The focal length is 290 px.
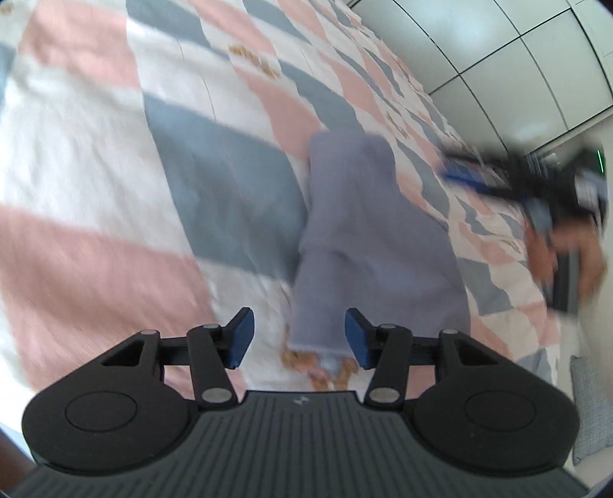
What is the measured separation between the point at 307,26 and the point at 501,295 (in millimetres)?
736

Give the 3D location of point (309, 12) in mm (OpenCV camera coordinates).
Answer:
(20, -559, 523)

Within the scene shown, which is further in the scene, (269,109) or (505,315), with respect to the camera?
(505,315)

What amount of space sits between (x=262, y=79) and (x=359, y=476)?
350 mm

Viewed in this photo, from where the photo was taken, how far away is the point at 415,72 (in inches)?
64.35

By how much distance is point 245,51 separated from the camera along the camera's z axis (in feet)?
1.033

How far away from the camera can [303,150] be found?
277mm

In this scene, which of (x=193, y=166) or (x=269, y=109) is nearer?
(x=193, y=166)

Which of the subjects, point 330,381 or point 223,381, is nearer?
point 223,381

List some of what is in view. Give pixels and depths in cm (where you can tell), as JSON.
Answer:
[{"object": "grey cushion", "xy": [590, 406]}, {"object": "grey-lilac folded garment", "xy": [364, 238], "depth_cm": 22.5}, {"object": "checked quilt", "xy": [114, 161], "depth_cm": 14.5}]

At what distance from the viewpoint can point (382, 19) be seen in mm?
1460

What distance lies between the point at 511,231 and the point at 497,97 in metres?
1.469

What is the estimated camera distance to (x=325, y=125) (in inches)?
14.19

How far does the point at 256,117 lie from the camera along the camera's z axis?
247mm

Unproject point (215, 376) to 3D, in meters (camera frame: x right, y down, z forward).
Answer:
(-0.023, 0.035, 0.068)

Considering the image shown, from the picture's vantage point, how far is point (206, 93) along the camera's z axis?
21.6cm

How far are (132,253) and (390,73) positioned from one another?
0.911 meters

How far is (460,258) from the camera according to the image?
0.511 m
